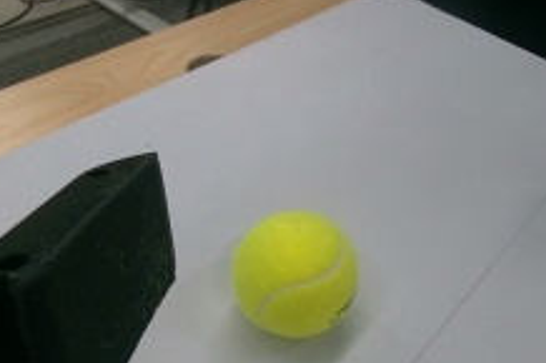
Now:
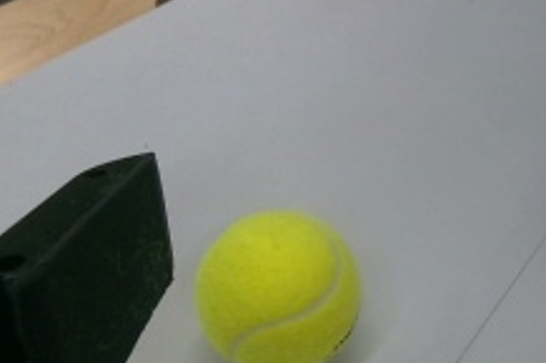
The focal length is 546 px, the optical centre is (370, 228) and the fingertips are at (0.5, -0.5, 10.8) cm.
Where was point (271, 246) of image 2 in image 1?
[294, 230]
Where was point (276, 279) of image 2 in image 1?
[297, 251]
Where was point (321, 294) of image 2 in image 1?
[330, 266]
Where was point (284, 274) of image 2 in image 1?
[302, 249]
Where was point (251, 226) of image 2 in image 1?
[278, 217]
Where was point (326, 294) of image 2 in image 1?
[334, 266]
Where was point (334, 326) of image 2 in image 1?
[339, 293]
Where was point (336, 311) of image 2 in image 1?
[341, 280]
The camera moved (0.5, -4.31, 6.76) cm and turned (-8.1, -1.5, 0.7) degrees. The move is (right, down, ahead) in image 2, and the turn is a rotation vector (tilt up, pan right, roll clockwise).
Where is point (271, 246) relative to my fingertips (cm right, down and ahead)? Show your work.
Same point in image 1: (294, 230)
Lens distortion: small
Corrected for the turn = (294, 230) rotated by (8.1, 1.5, -0.7) degrees = (307, 153)
Disparity in y = 153 − 246 = -93 px
Pixels from centre = 153 − 228 = -75 px
Depth = (focal length × move down − pixels from centre × move ahead) ÷ disparity = (546 × (-4.31) − (-75) × 6.76) ÷ (-93) = (-2353.26 − (-507)) ÷ (-93) = -1846.26 ÷ (-93) = 19.9 cm
Right of the camera = (x − centre x) × depth ÷ focal length = (271 − 370) × 19.9 ÷ 546 = -3.6 cm
Down from the camera = (y − centre y) × depth ÷ focal length = (246 − 228) × 19.9 ÷ 546 = 0.7 cm
From the fingertips = (right, down, depth) − fingertips = (-3.6, 0.7, 19.9) − (0.5, -0.5, 10.8) = (-4.1, 1.2, 9.1) cm
Between the fingers? no
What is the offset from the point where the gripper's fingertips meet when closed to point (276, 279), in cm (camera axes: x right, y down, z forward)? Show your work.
Same point in image 1: (297, 251)
Lens distortion: small
Corrected for the turn = (297, 251) rotated by (8.1, 1.5, -0.7) degrees = (311, 174)
Disparity in y = 174 − 279 = -105 px
Pixels from centre = 174 − 228 = -54 px
Depth = (focal length × move down − pixels from centre × move ahead) ÷ disparity = (546 × (-4.31) − (-54) × 6.76) ÷ (-105) = (-2353.26 − (-365.04)) ÷ (-105) = -1988.22 ÷ (-105) = 18.9 cm
Right of the camera = (x − centre x) × depth ÷ focal length = (276 − 370) × 18.9 ÷ 546 = -3.3 cm
Down from the camera = (y − centre y) × depth ÷ focal length = (279 − 228) × 18.9 ÷ 546 = 1.8 cm
From the fingertips = (right, down, depth) − fingertips = (-3.3, 1.8, 18.9) − (0.5, -0.5, 10.8) = (-3.8, 2.3, 8.1) cm
Between the fingers? no
